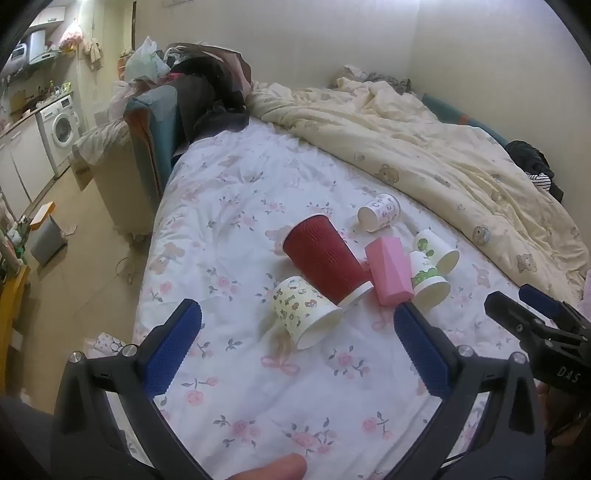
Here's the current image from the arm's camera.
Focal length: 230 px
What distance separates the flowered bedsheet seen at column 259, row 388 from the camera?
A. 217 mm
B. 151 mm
A.
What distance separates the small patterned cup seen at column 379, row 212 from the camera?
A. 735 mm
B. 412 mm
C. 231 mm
B.
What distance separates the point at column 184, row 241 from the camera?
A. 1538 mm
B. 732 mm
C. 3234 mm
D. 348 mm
D.
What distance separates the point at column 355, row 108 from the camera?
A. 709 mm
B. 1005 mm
B.
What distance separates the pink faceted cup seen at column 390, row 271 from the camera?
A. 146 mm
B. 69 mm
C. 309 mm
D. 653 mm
C.
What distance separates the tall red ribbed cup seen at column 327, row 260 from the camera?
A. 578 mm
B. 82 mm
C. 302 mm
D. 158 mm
C.
